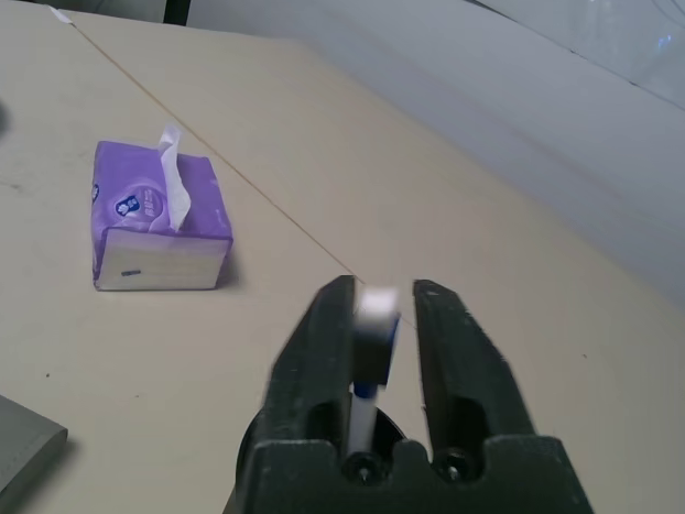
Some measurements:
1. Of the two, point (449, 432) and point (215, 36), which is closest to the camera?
point (449, 432)
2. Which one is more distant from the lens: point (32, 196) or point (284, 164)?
point (284, 164)
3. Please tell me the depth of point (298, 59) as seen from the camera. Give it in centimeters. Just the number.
106.6
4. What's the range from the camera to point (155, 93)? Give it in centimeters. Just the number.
61.7
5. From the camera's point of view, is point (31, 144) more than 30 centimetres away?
yes
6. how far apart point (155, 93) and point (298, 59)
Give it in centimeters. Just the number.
53.8
